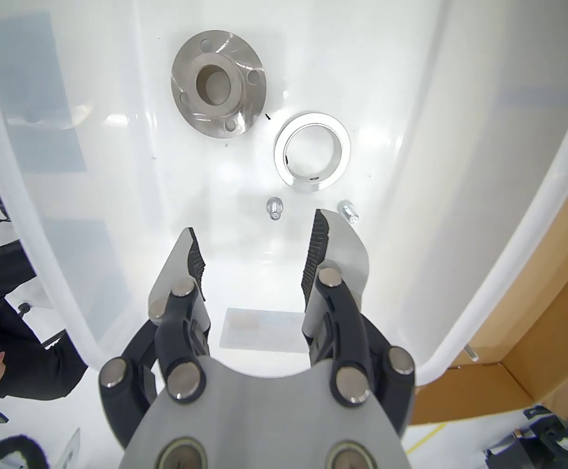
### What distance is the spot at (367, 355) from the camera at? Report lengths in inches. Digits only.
2.7

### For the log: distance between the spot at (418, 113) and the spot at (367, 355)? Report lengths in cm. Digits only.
15.3

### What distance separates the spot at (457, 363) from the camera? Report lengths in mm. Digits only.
304

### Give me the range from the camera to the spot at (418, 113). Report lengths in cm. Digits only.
14.5

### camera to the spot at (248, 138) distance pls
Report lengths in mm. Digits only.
147

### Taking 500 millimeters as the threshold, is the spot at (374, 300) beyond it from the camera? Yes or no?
No.

